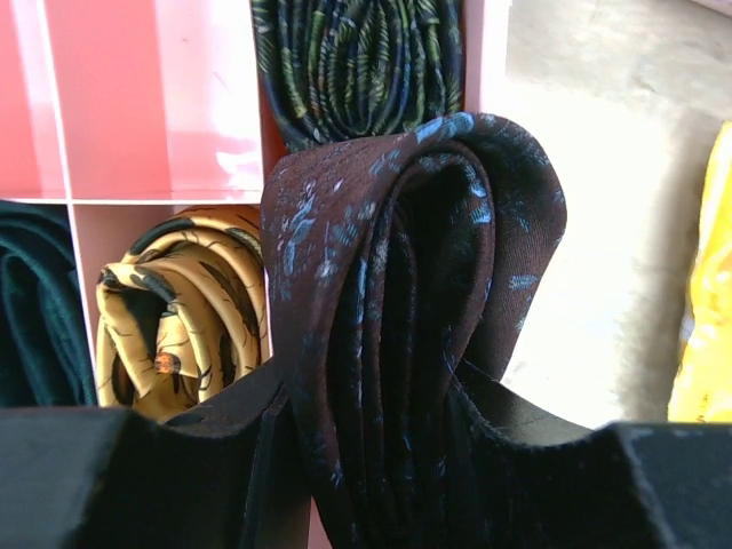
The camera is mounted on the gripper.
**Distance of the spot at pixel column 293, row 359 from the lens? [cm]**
8.0

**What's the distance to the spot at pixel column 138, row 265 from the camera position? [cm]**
13.3

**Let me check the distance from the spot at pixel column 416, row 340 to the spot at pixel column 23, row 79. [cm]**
19.5

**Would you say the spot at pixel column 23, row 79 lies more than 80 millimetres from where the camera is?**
Yes

